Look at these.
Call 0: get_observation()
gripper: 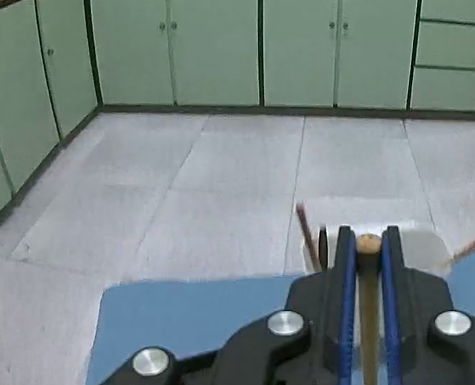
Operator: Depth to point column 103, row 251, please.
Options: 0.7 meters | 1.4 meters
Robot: 1.4 meters
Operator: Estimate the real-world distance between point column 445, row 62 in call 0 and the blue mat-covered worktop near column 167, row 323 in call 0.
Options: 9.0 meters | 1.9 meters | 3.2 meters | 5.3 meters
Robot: 1.9 meters
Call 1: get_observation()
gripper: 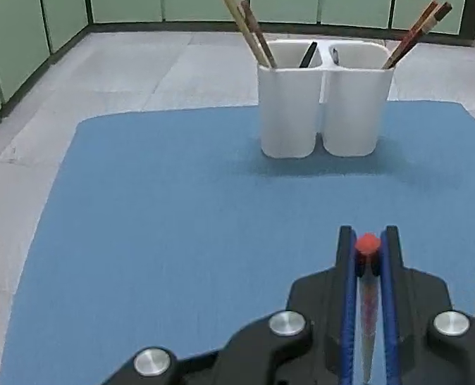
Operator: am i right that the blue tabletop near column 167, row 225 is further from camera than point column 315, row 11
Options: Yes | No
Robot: No
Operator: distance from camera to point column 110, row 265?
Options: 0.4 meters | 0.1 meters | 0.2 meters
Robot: 0.4 meters
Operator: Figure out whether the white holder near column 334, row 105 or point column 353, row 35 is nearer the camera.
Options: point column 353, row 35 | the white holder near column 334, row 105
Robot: the white holder near column 334, row 105
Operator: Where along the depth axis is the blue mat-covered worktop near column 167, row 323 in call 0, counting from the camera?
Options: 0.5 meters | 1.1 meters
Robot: 0.5 meters
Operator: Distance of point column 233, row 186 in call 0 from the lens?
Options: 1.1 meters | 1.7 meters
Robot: 1.7 meters
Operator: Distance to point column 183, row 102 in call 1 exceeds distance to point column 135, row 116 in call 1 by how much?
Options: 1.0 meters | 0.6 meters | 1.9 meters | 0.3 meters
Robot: 1.0 meters
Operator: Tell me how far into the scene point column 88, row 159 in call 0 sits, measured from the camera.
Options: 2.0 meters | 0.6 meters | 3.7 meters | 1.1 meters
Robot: 2.0 meters
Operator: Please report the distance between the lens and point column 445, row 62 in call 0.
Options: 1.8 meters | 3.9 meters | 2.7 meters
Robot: 1.8 meters
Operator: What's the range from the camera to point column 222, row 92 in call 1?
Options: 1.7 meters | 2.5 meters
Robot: 1.7 meters
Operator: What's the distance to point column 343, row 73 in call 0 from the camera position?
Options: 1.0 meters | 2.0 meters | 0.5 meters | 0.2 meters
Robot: 2.0 meters
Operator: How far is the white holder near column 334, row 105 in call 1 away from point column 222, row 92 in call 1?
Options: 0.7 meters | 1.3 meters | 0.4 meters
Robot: 1.3 meters
